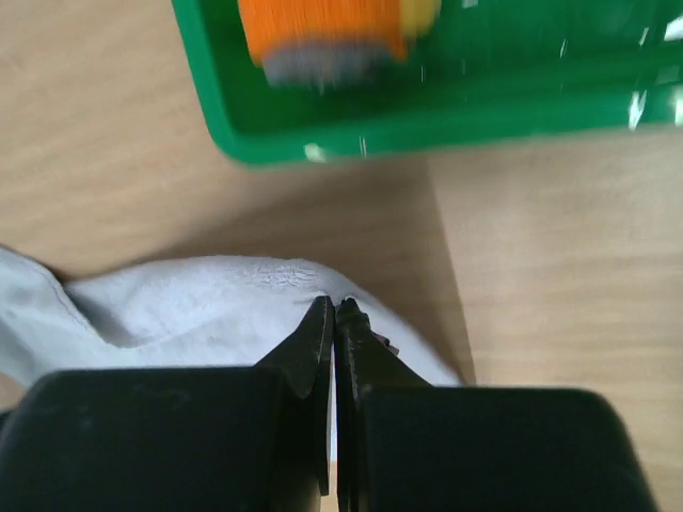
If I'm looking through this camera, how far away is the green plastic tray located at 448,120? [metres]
Its depth is about 0.130 m.
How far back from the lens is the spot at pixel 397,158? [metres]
Somewhere near 0.202 m.
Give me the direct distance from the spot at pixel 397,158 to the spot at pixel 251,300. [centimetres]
Close to 12.3 cm.
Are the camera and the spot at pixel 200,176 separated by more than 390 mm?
no
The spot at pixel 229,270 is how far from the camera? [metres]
0.250 m.
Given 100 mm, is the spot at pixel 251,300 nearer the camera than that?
no
